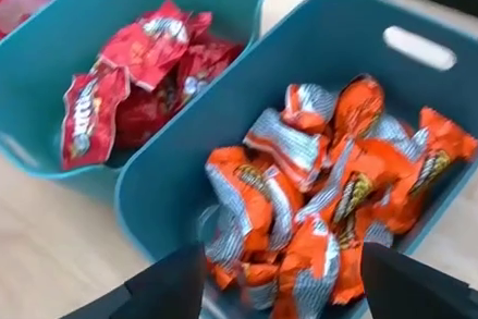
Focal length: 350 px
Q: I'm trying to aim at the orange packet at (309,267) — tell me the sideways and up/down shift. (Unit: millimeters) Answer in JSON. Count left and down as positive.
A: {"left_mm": -20, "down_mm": 49}
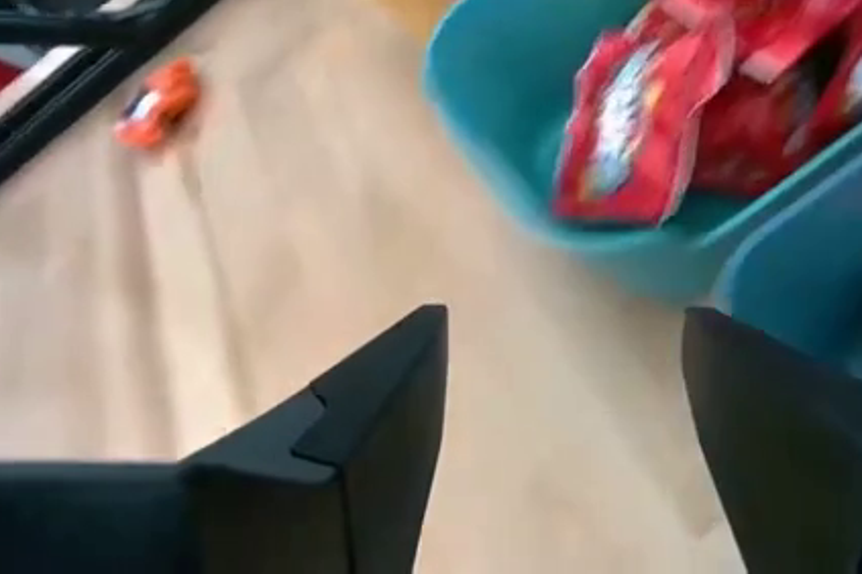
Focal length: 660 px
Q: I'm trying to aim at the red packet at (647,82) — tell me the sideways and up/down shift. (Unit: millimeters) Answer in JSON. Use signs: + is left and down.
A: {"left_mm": -40, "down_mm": -16}
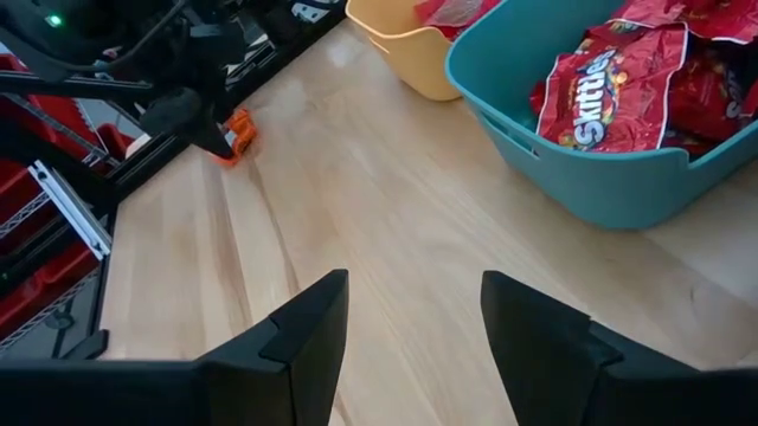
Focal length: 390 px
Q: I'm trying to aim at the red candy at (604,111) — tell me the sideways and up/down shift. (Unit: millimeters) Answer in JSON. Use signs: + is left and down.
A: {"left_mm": -100, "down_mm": -38}
